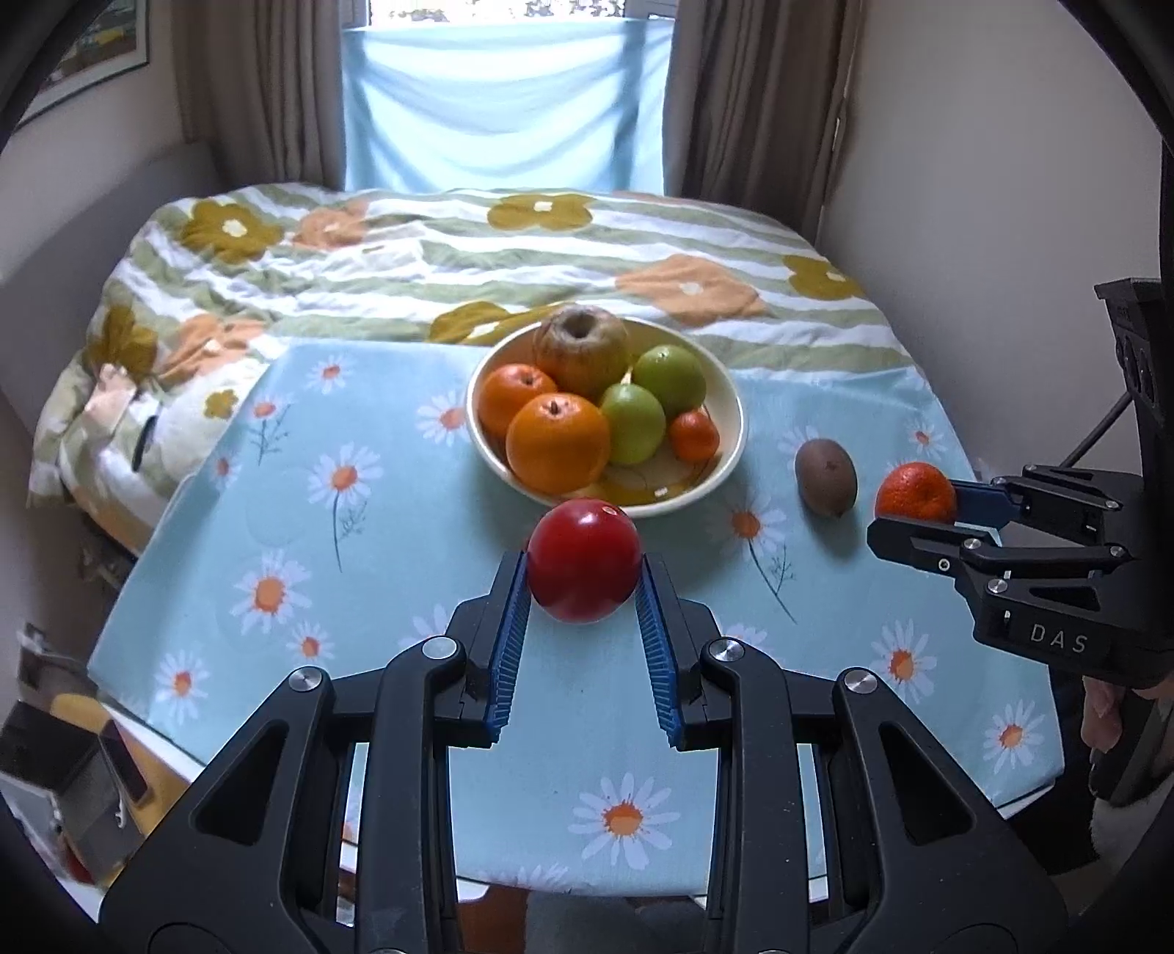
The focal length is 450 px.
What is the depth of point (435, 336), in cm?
71.4
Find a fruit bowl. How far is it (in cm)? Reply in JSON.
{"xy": [734, 422], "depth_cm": 31.5}
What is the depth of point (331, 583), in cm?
24.5
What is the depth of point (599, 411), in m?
0.261
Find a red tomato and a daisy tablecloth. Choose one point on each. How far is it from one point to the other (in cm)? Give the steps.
Red tomato: at (585, 559), depth ~ 10.3 cm
Daisy tablecloth: at (382, 557), depth ~ 26.1 cm
Difference in the image plane ~ 13.5 cm
Depth difference = 26.1 - 10.3 = 15.8 cm
Total distance = sqrt(difference in the image plane**2 + depth difference**2) = sqrt(13.5**2 + 15.8**2) = 20.8 cm
